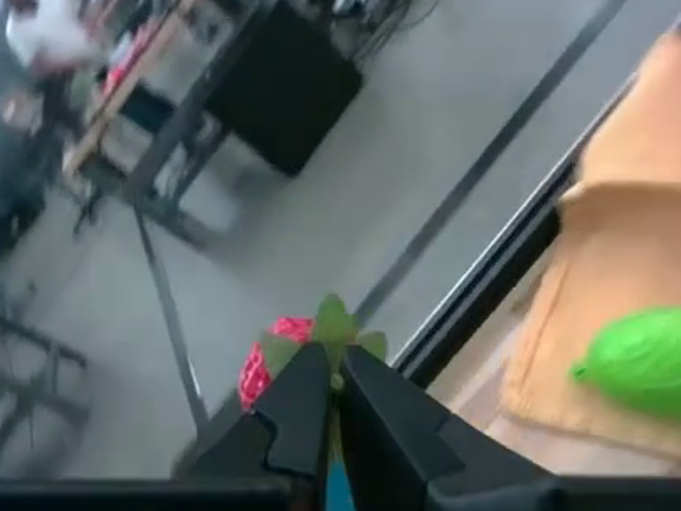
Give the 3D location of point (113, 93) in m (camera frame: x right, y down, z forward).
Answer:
(-0.881, -0.630, 2.041)

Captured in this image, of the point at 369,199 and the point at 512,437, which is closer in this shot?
the point at 512,437

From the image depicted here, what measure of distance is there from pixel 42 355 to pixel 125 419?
1.073 m

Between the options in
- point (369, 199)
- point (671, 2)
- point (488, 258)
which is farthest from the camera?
point (369, 199)

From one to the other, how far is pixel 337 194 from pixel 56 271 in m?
2.463

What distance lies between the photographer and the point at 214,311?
2.610m

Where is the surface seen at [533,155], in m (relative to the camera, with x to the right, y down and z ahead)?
(0.604, -0.316, 1.807)

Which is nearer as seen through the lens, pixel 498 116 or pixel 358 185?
pixel 498 116

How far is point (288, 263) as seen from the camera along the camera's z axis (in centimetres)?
241.0

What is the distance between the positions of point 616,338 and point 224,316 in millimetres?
2367

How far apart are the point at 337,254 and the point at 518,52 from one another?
1018mm

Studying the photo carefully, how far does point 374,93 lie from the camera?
273.9 cm

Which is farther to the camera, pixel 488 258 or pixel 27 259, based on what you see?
pixel 27 259

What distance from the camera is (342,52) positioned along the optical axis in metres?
2.680

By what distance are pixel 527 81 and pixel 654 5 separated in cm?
40.8

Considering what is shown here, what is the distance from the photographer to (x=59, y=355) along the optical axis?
3226 mm

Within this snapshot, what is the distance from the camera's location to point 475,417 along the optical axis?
1.104ft

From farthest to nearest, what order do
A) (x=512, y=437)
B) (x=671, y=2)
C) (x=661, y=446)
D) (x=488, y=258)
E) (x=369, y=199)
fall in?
(x=369, y=199) > (x=671, y=2) > (x=488, y=258) > (x=512, y=437) > (x=661, y=446)

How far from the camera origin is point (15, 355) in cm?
342.3

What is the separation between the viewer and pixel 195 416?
2.209 meters

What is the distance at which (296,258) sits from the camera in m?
2.386

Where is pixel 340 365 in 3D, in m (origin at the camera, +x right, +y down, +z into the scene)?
(0.000, 0.019, 0.095)

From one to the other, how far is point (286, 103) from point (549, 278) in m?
2.390
